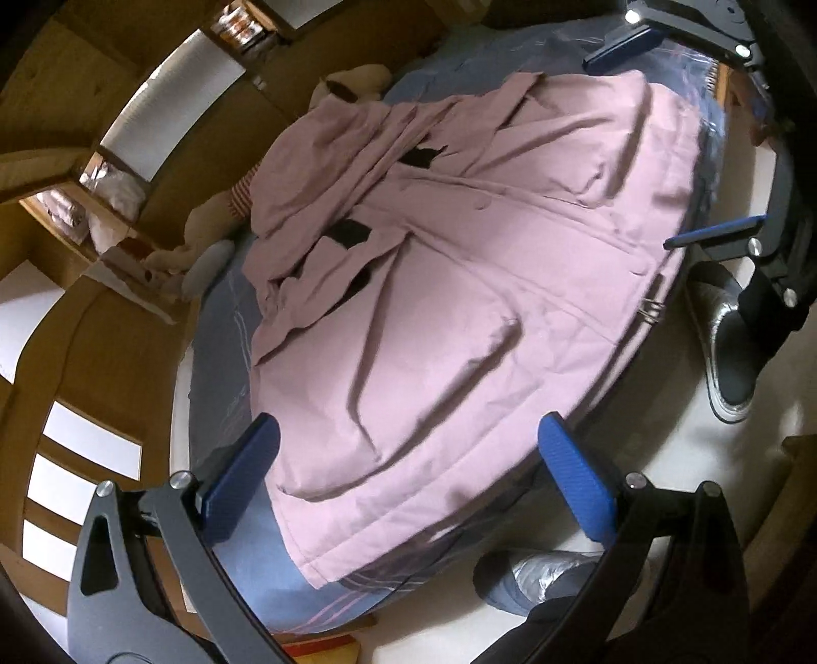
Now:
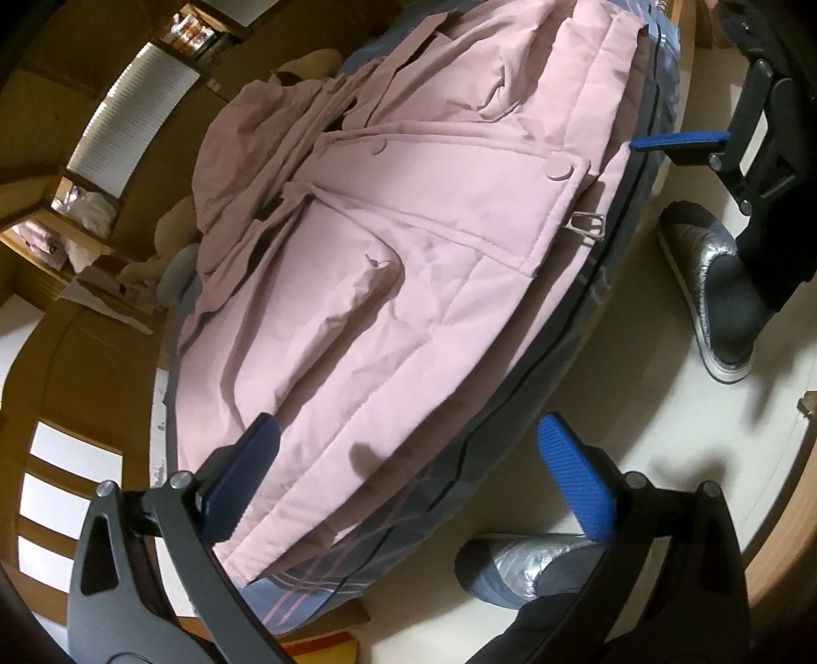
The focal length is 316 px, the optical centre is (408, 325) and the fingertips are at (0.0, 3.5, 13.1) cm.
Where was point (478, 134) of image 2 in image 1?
[576, 217]
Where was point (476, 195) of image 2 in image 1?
[580, 276]
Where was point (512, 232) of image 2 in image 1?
[606, 311]
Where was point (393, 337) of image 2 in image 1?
[518, 379]
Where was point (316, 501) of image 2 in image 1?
[436, 507]
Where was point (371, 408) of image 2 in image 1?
[502, 431]
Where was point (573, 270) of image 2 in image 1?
[637, 341]
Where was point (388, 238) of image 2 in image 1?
[510, 298]
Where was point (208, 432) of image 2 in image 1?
[329, 448]
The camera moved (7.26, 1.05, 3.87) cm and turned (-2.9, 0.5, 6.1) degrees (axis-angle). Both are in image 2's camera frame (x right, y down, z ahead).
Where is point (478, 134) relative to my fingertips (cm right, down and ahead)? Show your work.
Same point in image 1: (576, 217)
Lens distortion: too large to triangulate
Depth by eye ≈ 16.1 cm
Right of the camera ≈ 4.2 cm
Down from the camera ≈ -11.5 cm
Offset = (right, down, depth) − fingertips = (4.2, -11.5, 16.1) − (0.0, 3.5, 13.1) = (4.2, -15.0, 3.0) cm
Would the fingertips close on that exact spot? no
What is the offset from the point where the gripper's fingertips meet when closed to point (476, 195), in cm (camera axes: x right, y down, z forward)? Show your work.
Same point in image 1: (580, 276)
Lens distortion: too large to triangulate
Depth by eye ≈ 14.6 cm
Right of the camera ≈ 3.4 cm
Down from the camera ≈ -6.5 cm
Offset = (right, down, depth) − fingertips = (3.4, -6.5, 14.6) − (0.0, 3.5, 13.1) = (3.4, -10.0, 1.5) cm
Would the fingertips close on that exact spot? no
